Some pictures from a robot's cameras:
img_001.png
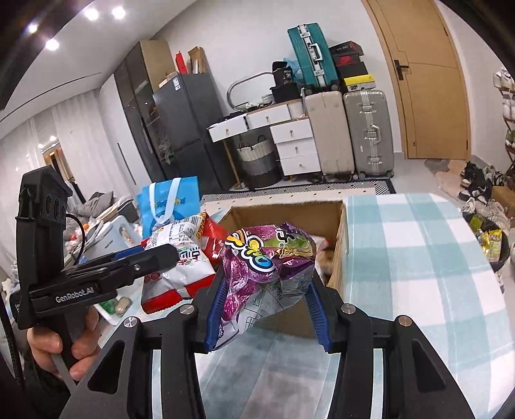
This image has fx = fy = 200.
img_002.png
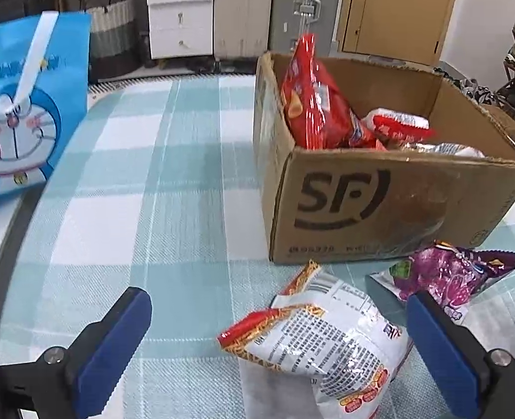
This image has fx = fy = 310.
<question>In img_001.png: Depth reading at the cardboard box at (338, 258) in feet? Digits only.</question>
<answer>0.6</answer>
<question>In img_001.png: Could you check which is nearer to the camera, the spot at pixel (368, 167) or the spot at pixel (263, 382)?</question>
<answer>spot at pixel (263, 382)</answer>
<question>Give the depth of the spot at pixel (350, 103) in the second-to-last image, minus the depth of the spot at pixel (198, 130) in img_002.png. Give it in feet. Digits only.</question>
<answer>2.9</answer>
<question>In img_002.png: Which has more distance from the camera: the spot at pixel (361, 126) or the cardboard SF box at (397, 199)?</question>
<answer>spot at pixel (361, 126)</answer>
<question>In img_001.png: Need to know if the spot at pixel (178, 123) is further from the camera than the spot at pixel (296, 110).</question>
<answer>yes</answer>
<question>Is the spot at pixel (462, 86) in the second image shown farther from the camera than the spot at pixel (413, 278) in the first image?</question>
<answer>yes</answer>
